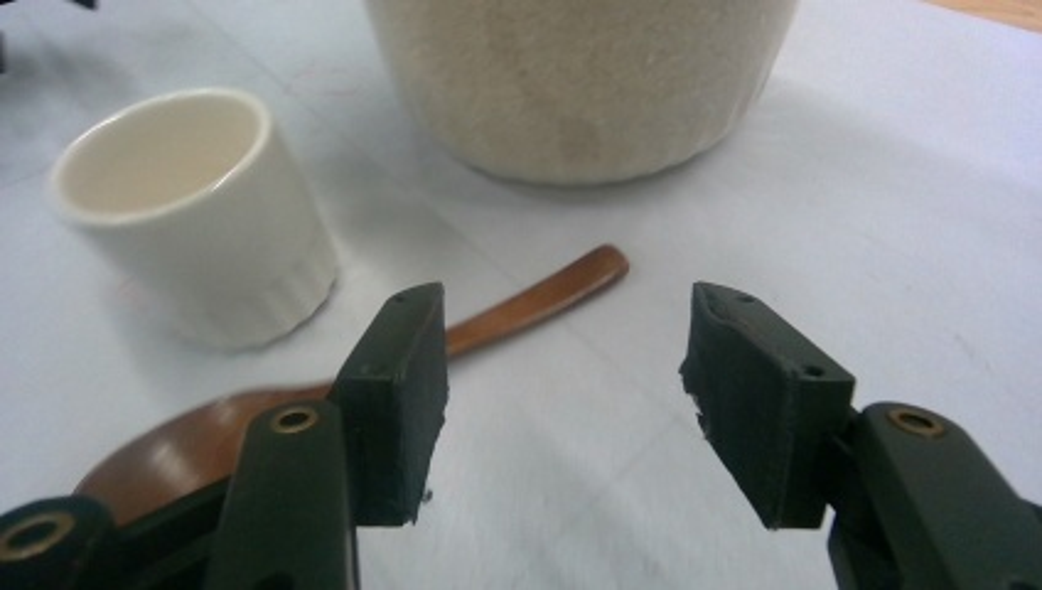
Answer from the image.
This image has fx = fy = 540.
**From the camera, how far is the cup seen at x=185, y=229?**
approx. 0.144 meters

**From where this photo was taken, how far away is the spoon?**
approx. 0.151 meters

**How much is the distance from the spoon seen at x=183, y=456 to the cup seen at x=185, y=229?**
approx. 0.064 meters

